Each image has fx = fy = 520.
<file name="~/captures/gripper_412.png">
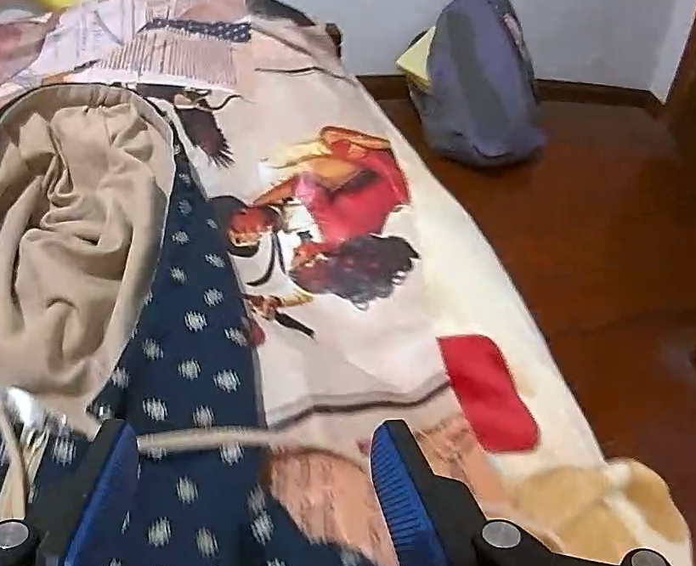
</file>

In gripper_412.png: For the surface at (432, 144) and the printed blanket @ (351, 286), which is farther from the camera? the surface at (432, 144)
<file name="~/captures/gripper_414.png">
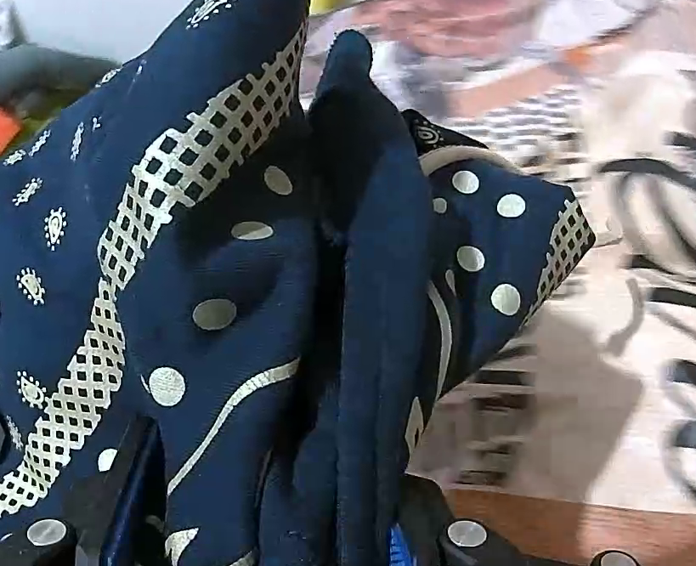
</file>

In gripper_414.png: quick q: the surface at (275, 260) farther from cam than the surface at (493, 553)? yes
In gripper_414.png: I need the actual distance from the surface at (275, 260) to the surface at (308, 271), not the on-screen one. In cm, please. 0.6 centimeters
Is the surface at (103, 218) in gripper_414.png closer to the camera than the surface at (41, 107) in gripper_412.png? yes
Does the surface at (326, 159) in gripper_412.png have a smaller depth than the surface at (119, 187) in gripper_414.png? no
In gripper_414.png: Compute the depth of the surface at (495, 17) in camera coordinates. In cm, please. 42.3 centimeters
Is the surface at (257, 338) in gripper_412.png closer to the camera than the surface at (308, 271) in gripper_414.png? no
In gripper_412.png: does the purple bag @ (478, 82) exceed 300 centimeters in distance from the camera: no
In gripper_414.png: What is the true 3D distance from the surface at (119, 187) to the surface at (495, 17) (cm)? 44.0 centimeters
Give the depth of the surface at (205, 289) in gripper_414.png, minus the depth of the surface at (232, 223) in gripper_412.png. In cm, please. -29.6 centimeters
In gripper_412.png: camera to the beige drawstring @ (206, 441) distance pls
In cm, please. 21.0 centimeters
